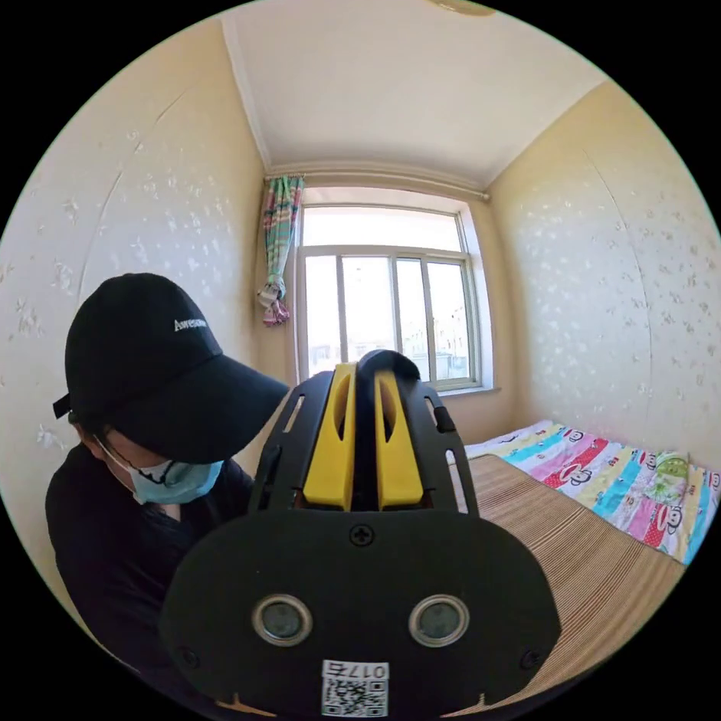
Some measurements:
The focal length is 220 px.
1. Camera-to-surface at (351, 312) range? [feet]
6.1
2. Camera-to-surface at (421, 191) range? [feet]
5.7
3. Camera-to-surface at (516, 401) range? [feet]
5.7
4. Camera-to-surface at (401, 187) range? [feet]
5.6
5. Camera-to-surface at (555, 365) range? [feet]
4.2
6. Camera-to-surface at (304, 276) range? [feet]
5.8
